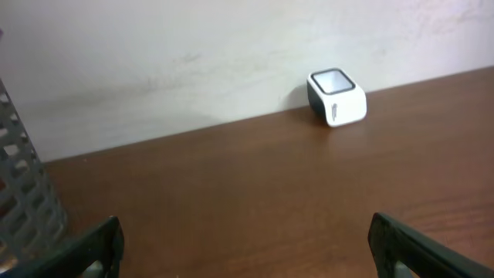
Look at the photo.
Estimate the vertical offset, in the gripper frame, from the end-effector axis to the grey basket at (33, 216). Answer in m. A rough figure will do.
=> 0.13 m down
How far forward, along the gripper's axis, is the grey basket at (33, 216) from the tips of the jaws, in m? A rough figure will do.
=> 0.14 m
